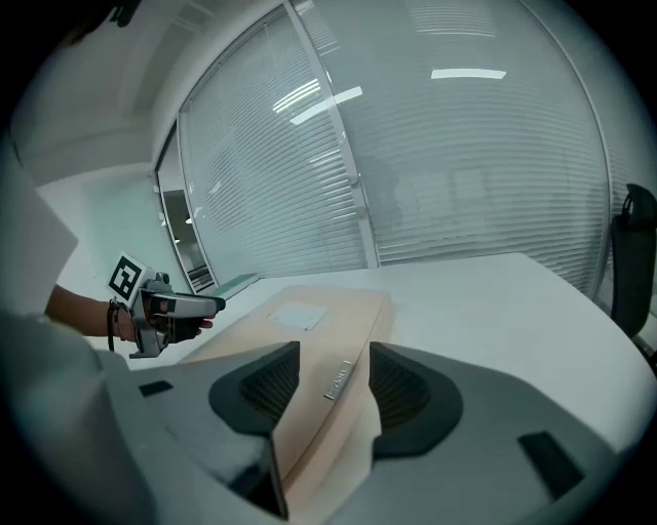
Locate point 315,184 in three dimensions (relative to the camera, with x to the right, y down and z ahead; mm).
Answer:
(-49, -269, 496)

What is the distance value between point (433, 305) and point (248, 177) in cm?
79.3

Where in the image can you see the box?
[345, 309]

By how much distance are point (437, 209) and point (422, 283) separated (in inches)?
8.56

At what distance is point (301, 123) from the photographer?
431mm

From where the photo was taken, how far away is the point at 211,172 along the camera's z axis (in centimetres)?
66.7

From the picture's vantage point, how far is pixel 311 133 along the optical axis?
17.07 inches

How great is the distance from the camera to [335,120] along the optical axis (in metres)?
0.374

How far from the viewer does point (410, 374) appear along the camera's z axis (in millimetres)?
62

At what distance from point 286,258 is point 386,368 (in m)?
0.619

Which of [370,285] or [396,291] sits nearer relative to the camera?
[396,291]

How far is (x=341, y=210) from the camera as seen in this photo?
0.495 metres

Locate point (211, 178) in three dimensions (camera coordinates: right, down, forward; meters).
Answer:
(-0.658, -0.467, 0.680)

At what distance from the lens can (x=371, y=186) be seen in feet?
1.389

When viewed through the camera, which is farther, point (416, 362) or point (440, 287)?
point (440, 287)

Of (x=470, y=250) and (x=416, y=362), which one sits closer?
(x=416, y=362)

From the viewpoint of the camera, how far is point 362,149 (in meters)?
0.392

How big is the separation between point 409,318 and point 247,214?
29.02 inches
